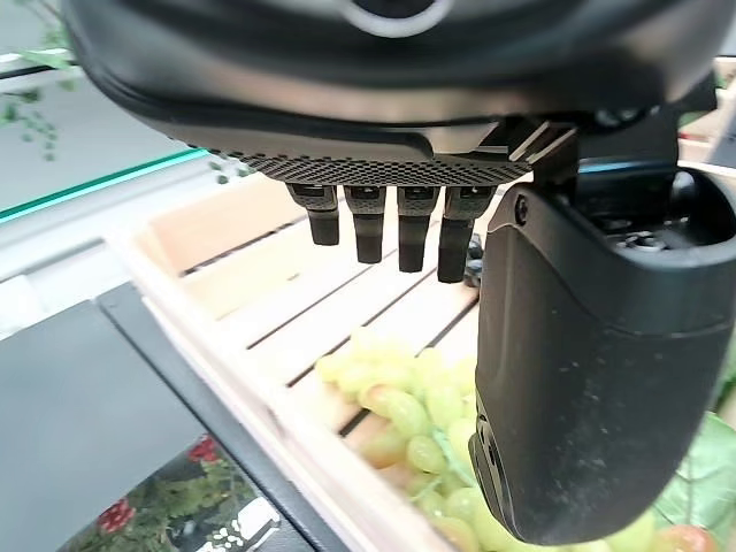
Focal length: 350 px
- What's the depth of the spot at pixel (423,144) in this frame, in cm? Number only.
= 6.0
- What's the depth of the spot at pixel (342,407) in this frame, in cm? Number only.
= 27.9
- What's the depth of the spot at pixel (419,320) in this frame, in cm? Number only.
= 33.9
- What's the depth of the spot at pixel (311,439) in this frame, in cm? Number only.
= 14.9
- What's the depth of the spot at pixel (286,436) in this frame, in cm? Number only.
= 16.7
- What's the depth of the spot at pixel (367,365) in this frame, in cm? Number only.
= 27.9
